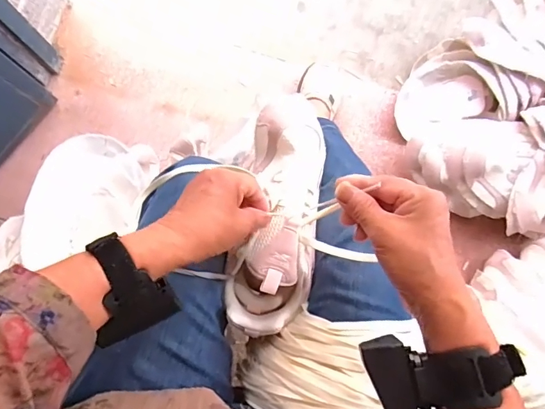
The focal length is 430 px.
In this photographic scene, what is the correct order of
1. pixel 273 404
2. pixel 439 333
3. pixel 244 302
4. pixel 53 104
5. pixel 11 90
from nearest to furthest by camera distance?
pixel 439 333 < pixel 273 404 < pixel 244 302 < pixel 11 90 < pixel 53 104

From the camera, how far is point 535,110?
0.806 meters

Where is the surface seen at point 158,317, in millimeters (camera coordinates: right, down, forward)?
(-95, 94, 360)

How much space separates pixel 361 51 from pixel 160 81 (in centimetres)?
44.5

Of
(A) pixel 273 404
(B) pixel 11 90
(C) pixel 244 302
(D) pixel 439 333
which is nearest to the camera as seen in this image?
(D) pixel 439 333

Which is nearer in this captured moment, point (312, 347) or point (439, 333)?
point (439, 333)

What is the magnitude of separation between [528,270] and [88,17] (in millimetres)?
1035

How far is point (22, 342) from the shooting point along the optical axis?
0.834ft

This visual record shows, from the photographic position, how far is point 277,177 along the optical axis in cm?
44.7

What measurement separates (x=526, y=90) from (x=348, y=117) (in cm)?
33.8

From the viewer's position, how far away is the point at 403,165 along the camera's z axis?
0.878 meters

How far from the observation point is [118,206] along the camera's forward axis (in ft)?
1.929

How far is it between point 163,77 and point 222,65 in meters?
0.132

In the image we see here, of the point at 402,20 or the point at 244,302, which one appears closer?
the point at 244,302

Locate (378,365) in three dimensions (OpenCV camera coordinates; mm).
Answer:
(74, 113, 303)

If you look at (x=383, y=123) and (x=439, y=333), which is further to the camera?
(x=383, y=123)

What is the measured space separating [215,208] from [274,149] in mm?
152

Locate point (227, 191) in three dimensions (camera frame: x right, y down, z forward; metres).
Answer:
(-0.037, -0.010, 0.352)

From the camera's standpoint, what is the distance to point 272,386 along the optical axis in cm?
42.2

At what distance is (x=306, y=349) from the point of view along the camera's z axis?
41.9 centimetres

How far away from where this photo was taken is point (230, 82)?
932 millimetres

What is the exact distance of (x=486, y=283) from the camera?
0.800 metres

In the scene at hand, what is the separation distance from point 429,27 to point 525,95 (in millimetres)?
278
